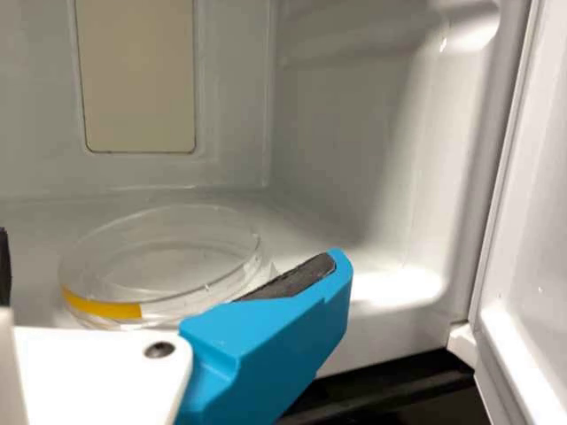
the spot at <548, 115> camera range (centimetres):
16
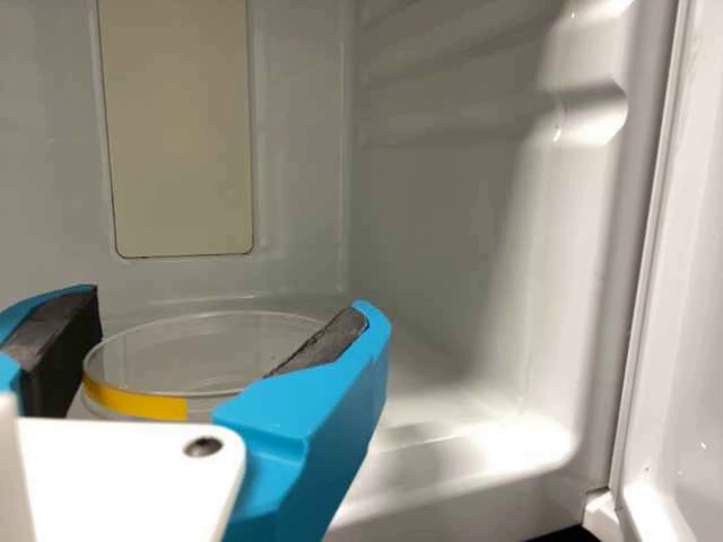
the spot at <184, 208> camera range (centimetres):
38
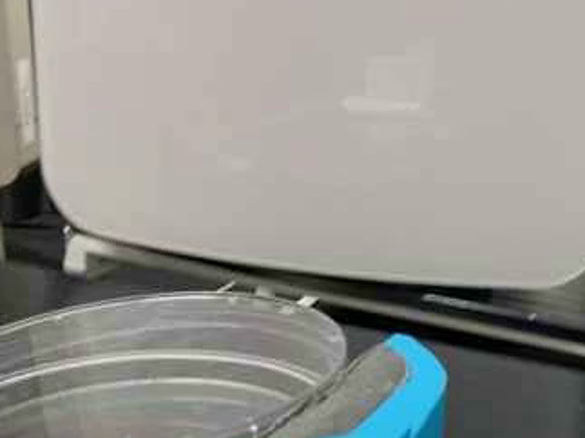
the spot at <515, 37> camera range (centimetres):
33
